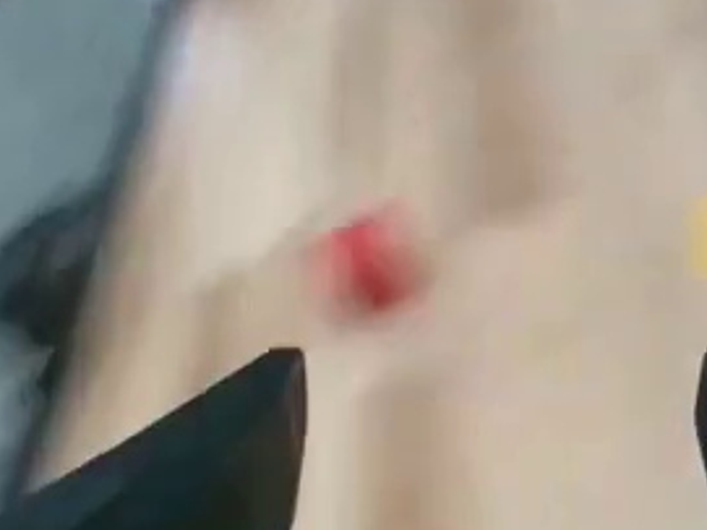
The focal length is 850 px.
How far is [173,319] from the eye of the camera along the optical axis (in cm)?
41.8

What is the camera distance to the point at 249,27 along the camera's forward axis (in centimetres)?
57.6

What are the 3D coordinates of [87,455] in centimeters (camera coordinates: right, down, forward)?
(-11.5, 8.3, 38.2)

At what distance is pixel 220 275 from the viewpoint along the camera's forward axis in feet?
1.40

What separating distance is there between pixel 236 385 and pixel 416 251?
1.002 ft

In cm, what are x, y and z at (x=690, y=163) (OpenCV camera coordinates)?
(15.5, -4.7, 37.4)

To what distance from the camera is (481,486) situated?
1.019ft

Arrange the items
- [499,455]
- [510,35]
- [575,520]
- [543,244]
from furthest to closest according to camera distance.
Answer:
[510,35], [543,244], [499,455], [575,520]

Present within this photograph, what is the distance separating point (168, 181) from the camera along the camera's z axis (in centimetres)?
49.1

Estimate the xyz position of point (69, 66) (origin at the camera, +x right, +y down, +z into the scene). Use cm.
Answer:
(-20.1, -14.2, 61.5)

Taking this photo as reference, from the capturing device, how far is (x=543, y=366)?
1.094ft

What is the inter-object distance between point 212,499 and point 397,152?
1.251 feet

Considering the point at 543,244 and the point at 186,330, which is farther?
the point at 186,330

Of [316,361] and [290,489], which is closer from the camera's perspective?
[290,489]

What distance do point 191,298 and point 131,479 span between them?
0.36 m

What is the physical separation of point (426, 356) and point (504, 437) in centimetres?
5.2

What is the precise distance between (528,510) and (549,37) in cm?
27.6

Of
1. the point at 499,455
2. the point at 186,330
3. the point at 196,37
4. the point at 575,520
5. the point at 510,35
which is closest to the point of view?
the point at 575,520

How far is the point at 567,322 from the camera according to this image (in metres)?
0.34

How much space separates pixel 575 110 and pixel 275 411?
0.37 meters

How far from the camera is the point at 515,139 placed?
421mm

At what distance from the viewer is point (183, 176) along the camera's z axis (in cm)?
49.0

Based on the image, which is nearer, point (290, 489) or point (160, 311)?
point (290, 489)
